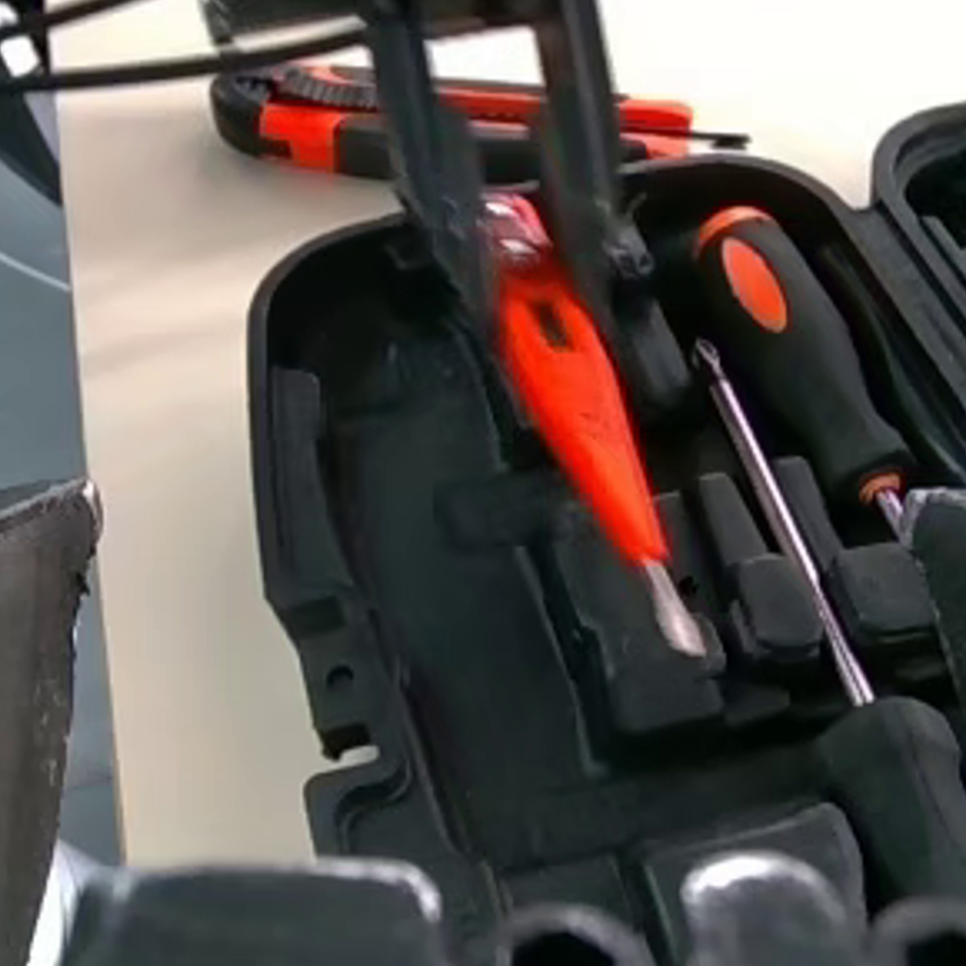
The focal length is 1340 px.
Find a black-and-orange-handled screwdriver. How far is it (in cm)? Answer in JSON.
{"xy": [777, 324], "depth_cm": 28.2}
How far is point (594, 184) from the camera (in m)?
0.26
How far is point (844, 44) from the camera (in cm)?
39.4
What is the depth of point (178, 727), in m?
0.26
